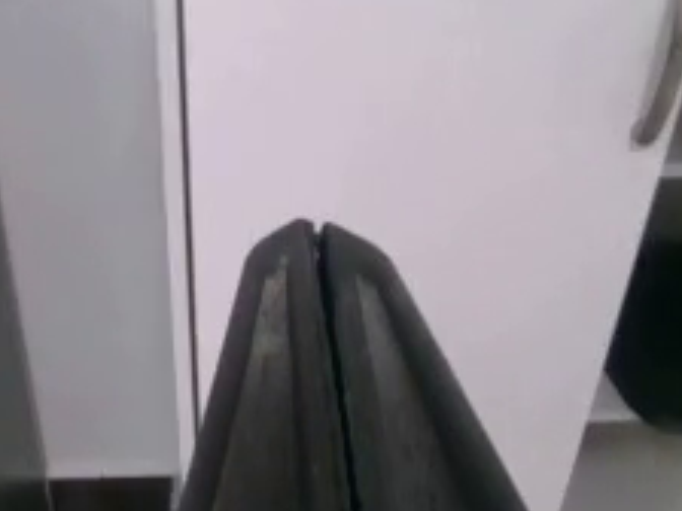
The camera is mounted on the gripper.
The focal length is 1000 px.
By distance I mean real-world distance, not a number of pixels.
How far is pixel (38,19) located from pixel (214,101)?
30.2 centimeters.
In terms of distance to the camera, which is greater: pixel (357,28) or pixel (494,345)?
Pixel (494,345).
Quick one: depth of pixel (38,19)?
68.5 centimeters.
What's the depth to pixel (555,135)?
48.0 centimeters.
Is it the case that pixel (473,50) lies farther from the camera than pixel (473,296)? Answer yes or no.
No.
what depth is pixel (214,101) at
44.4 centimeters.
